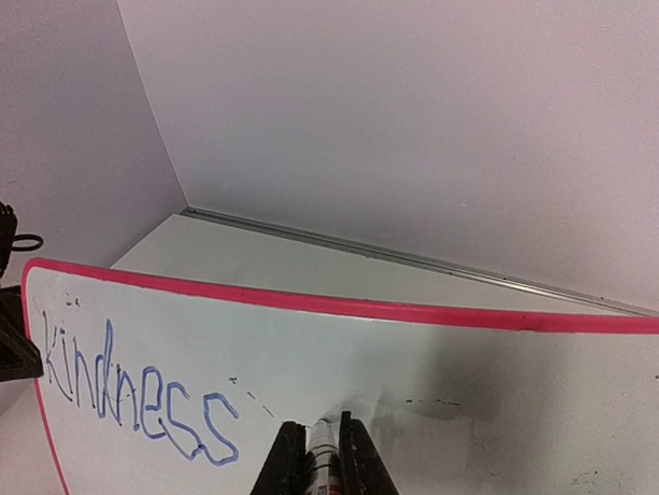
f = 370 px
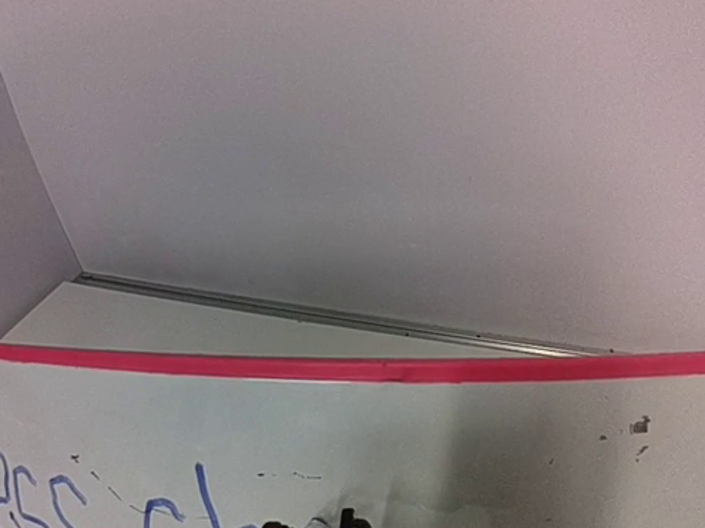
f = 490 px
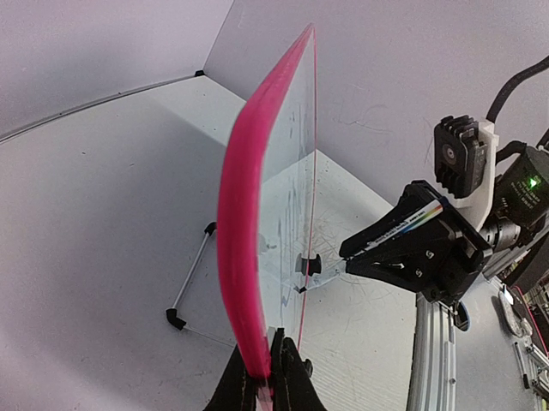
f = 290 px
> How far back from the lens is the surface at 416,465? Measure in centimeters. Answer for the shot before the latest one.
Roughly 13.7 cm.
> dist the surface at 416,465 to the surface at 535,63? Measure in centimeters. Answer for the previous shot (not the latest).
Roughly 34.7 cm.
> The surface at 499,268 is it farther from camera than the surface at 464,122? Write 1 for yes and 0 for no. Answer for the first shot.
1
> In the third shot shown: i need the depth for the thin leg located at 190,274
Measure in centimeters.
Roughly 33.1 cm.
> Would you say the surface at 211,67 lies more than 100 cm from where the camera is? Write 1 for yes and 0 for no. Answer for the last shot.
0
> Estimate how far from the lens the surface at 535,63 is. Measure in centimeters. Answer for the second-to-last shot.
Roughly 36.5 cm.
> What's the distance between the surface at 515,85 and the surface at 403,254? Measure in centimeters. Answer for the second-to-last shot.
Roughly 22.1 cm.
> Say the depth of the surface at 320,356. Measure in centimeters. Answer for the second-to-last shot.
Roughly 52.9 cm.
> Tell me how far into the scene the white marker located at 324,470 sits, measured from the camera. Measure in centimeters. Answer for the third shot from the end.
Roughly 6.7 cm.
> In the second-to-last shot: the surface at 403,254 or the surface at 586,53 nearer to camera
The surface at 586,53.
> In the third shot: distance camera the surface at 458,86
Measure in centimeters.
Roughly 54.2 cm.
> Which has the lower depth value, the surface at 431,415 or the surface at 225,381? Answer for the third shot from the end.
The surface at 431,415.
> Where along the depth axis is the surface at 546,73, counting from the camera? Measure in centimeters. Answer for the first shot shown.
Roughly 31.8 cm.
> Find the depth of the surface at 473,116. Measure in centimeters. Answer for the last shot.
Roughly 55.5 cm.
